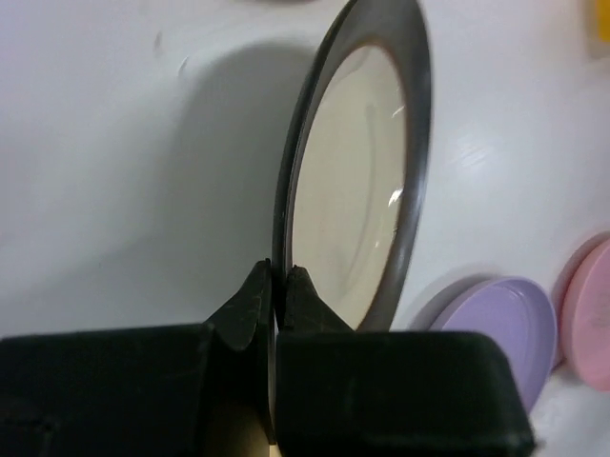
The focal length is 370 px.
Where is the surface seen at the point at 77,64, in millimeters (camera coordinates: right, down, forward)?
(-118, -84, 189)

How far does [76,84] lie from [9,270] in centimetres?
10.3

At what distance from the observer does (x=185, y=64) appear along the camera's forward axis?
211 millimetres

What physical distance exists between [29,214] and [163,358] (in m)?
0.207

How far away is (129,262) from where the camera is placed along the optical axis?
21.8 centimetres

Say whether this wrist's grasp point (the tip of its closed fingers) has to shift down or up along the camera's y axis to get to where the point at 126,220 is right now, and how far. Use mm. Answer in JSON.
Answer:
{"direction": "up", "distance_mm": 23}

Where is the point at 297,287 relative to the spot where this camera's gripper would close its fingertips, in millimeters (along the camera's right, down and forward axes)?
(3, -1, -34)

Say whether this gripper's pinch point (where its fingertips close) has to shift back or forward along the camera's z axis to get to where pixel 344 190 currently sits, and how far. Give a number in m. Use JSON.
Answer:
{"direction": "forward", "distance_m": 0.078}

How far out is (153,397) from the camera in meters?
0.031

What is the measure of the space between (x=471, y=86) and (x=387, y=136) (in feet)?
0.412

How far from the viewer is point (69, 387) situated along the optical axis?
32 mm

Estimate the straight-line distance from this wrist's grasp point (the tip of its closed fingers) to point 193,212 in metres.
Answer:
0.106

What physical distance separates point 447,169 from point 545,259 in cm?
18.8

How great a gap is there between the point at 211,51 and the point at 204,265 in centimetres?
12.9

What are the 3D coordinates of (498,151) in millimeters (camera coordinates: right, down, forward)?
(173, -70, 338)

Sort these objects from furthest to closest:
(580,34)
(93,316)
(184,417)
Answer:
(580,34) → (93,316) → (184,417)

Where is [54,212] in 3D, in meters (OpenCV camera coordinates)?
(-0.135, -0.009, 0.197)

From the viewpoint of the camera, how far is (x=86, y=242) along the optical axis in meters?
0.206

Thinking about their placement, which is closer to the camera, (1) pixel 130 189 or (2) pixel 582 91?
(1) pixel 130 189

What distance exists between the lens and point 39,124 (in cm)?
18.7

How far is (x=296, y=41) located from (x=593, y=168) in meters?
0.372

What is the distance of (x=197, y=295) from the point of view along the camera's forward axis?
0.791 feet

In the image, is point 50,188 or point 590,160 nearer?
point 50,188

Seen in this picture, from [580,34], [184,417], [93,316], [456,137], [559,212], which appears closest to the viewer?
[184,417]

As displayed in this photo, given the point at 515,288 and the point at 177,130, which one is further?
the point at 515,288

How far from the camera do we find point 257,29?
0.224m

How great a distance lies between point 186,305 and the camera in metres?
0.239
